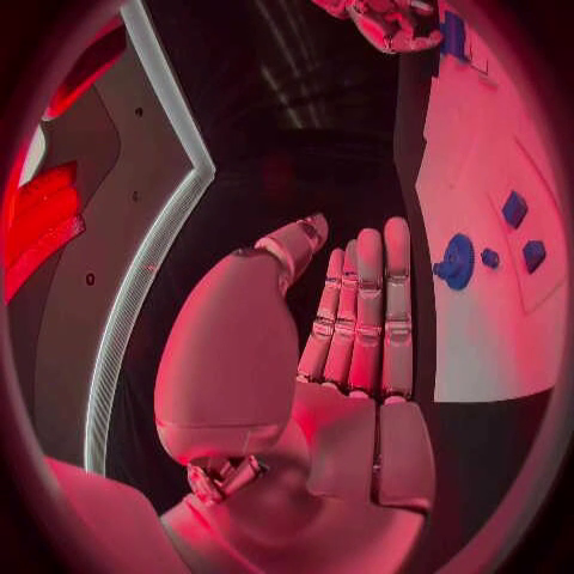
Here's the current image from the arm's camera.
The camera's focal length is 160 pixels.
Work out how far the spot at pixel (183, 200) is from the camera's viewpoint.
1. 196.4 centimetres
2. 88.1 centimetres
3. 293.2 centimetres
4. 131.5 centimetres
4
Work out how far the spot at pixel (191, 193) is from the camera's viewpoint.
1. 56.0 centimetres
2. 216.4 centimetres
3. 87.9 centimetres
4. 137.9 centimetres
4
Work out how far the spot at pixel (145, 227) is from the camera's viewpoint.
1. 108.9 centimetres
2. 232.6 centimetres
1
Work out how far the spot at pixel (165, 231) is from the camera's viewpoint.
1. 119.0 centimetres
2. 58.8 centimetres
1
